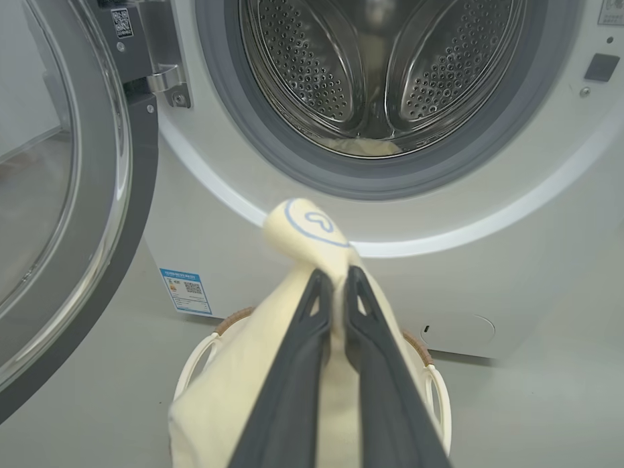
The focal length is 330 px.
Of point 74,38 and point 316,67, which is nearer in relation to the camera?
point 74,38

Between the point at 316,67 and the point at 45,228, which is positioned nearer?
the point at 45,228

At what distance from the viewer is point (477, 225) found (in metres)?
0.372

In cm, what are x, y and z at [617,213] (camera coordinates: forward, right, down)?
(31.5, 32.2, -2.1)

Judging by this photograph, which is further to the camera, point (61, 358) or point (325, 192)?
point (325, 192)

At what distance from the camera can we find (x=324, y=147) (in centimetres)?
38.7

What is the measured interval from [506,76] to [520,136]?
0.061 m

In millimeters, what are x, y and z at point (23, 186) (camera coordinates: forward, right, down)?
(229, -196, -33)

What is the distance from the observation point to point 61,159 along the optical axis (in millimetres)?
244

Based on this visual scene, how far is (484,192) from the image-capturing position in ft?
1.150

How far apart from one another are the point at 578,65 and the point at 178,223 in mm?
467

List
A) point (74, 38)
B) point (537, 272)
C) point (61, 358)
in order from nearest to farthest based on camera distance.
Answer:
point (74, 38) → point (61, 358) → point (537, 272)

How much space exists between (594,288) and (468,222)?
21.59 inches

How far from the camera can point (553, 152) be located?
0.305 meters

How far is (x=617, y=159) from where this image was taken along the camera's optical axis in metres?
0.281

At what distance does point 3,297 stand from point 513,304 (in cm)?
52.9

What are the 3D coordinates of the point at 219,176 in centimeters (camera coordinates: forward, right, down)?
(40.3, -11.2, -7.0)

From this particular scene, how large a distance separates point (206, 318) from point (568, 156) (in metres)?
0.599

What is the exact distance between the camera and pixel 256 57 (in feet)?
1.088

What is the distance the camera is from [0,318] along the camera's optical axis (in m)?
0.221

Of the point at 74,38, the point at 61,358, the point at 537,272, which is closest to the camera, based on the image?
the point at 74,38

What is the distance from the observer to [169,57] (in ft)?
1.043

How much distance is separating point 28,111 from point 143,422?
45.0cm
